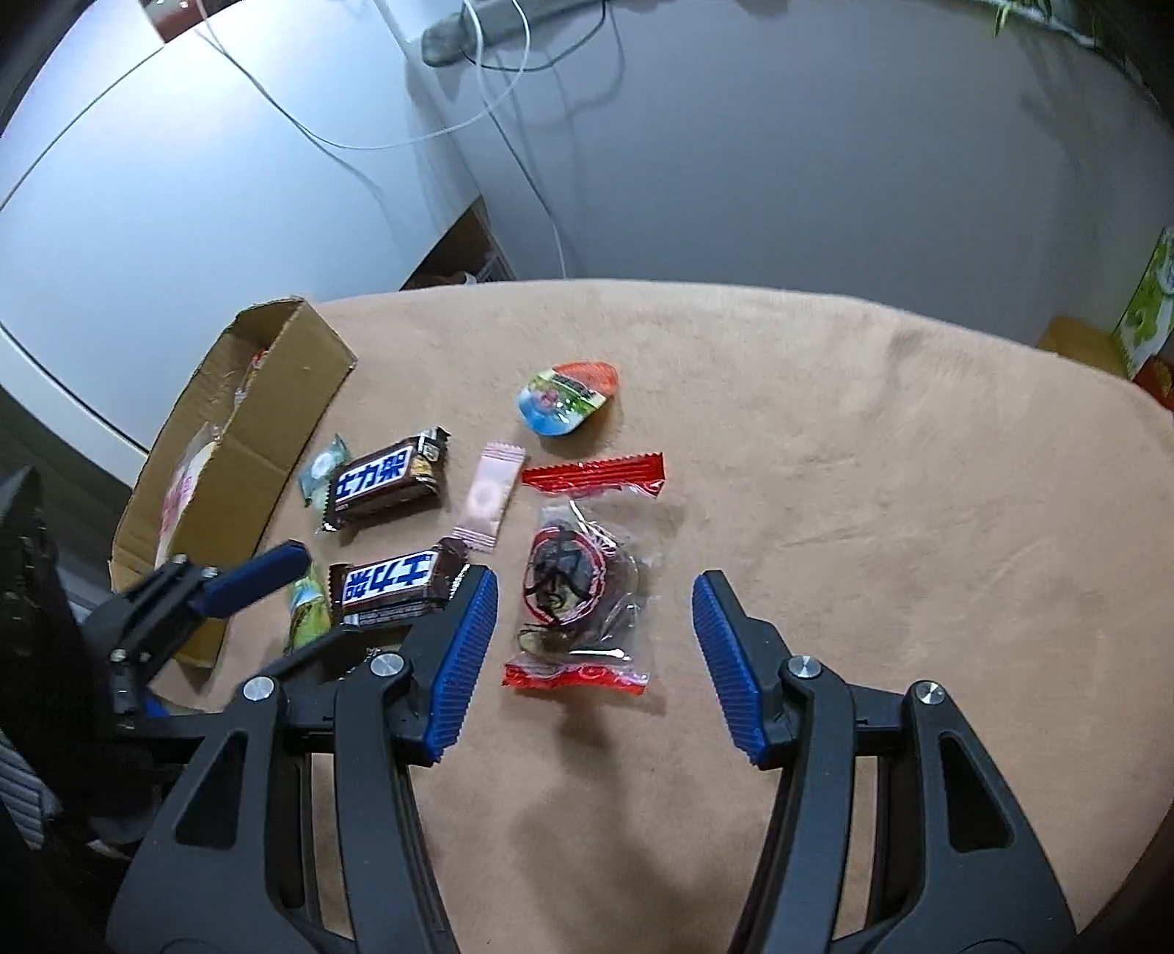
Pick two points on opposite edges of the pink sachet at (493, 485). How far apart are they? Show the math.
True size ≈ 5.0 cm
Edge pixels: (470, 548), (509, 444)
Size in the image = √((509 − 470)² + (548 − 444)²) = 111 px
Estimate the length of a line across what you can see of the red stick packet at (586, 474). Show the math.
True size ≈ 5.4 cm
Edge pixels: (523, 474), (665, 474)
Size in the image = 665 − 523 = 142 px
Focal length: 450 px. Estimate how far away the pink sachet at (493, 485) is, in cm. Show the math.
Distance = focal length × true size / size in the image = 450 × 5.0 / 111 = 20.3 cm
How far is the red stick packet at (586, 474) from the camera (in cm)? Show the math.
Distance = focal length × true size / size in the image = 450 × 5.4 / 142 = 17.1 cm
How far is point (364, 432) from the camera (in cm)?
24.9
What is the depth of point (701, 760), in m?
0.13
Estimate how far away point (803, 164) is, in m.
0.43
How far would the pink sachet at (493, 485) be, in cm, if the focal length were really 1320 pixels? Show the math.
Distance = focal length × true size / size in the image = 1320 × 5.0 / 111 = 59.5 cm
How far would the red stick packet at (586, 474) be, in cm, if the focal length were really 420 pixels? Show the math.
Distance = focal length × true size / size in the image = 420 × 5.4 / 142 = 16.0 cm
